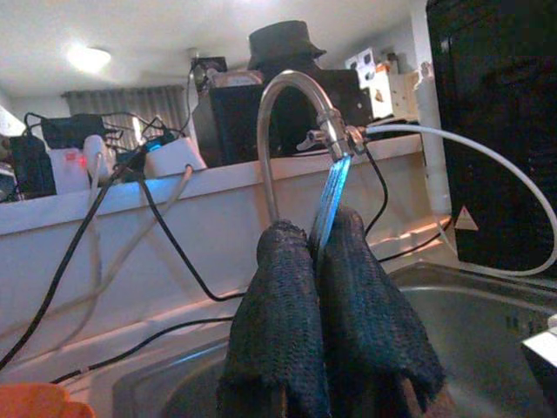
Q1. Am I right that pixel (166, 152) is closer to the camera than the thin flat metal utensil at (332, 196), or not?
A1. No

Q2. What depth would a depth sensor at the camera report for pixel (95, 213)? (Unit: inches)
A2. 17.9

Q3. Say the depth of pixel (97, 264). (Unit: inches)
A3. 18.2

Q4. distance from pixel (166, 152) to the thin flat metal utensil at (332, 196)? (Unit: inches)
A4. 16.7

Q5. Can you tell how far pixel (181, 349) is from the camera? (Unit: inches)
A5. 18.8

